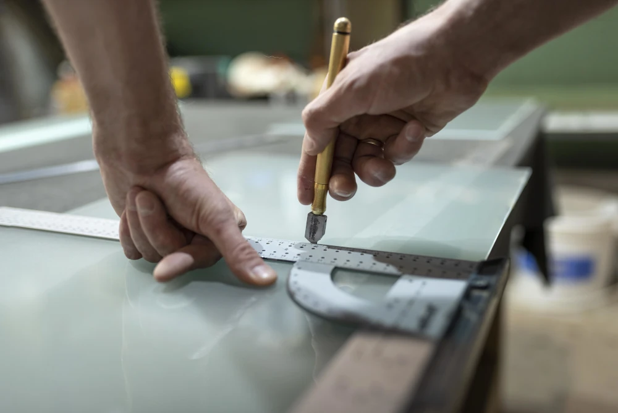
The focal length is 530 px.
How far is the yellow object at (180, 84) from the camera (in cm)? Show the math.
Edges: (177, 66), (184, 98)
True span ≈ 14.2 cm
Apparent span = √((184 - 177)² + (98 - 66)²) = 33 px
Depth = focal length × true span / apparent span = 530 × 14.2 / 33 = 228.1 cm
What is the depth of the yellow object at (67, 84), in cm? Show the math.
Edges: (66, 60), (66, 114)
True span ≈ 22.0 cm
Apparent span = 114 - 60 = 54 px
Depth = focal length × true span / apparent span = 530 × 22.0 / 54 = 215.9 cm
